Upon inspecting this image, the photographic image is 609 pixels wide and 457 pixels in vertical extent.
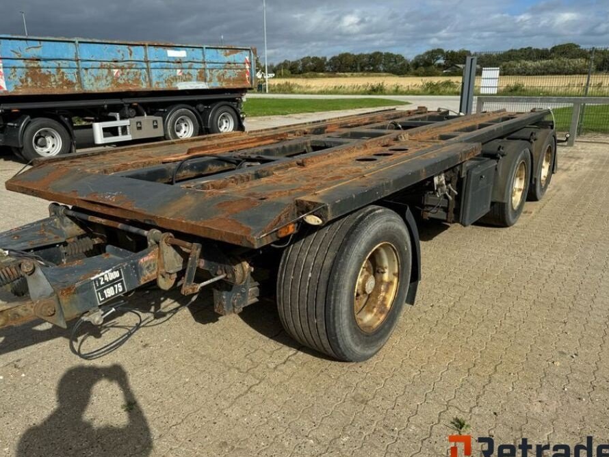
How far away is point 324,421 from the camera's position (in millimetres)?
2783

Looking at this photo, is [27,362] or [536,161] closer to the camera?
[27,362]

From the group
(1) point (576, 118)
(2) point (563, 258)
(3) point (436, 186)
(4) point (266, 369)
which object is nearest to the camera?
(4) point (266, 369)

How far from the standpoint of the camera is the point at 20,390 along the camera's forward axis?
3.05 metres

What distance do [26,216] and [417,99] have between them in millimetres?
31140

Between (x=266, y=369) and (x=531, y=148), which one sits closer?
(x=266, y=369)

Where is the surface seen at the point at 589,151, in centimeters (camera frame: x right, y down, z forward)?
(678, -183, 1217)

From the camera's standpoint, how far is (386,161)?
3.65 metres

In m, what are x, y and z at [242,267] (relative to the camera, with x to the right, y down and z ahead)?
(-0.35, 0.22, 2.83)

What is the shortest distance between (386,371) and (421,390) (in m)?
0.27

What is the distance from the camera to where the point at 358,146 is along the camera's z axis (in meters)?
4.34

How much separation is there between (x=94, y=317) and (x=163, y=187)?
0.85m

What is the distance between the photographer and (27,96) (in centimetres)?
1005

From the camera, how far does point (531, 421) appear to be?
2.78m

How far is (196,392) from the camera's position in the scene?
9.93ft

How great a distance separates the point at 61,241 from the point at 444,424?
270 centimetres

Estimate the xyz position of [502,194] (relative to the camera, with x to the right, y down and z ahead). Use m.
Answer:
(2.21, -0.38, 5.69)

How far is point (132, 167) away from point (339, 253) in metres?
1.90

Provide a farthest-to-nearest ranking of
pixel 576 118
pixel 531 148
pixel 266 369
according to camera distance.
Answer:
pixel 576 118
pixel 531 148
pixel 266 369

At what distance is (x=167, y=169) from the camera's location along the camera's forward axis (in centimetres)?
383

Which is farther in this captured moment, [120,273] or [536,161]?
[536,161]

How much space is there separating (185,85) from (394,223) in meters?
11.0

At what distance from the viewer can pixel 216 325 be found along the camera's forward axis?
3814mm
